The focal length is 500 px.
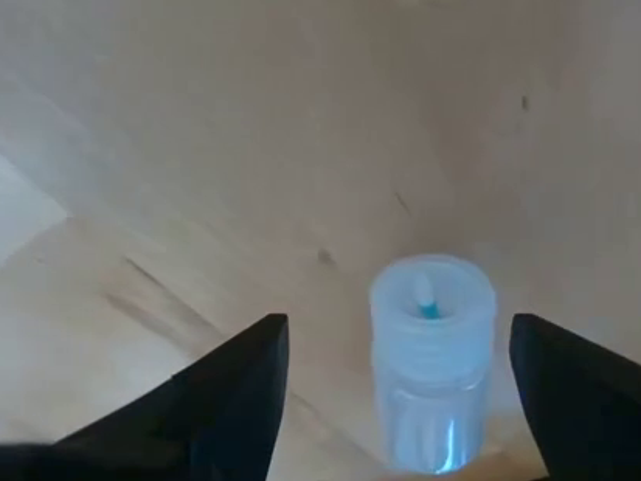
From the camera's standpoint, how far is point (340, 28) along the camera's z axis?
10.3cm

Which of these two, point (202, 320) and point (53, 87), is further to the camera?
point (202, 320)

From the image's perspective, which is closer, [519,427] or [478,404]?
[478,404]

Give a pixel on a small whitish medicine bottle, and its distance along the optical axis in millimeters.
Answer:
(430, 362), 136 millimeters

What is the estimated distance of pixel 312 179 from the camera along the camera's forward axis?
12.6 cm

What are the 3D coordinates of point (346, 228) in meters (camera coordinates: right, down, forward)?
(0.007, -0.003, 0.135)

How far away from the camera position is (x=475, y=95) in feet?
0.36

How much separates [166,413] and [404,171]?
0.267 feet

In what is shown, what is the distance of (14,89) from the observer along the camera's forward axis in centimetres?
11.6

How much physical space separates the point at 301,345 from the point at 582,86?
112mm

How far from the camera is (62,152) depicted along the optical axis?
12.6cm

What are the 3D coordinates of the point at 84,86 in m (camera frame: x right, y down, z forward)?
(-0.052, -0.034, 0.115)

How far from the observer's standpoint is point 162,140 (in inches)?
4.80

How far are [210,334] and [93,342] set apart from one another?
0.04 metres

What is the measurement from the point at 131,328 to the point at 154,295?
19mm

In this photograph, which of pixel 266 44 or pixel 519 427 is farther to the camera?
pixel 519 427

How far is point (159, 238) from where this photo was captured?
5.56 inches

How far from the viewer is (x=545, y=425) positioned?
0.09 meters
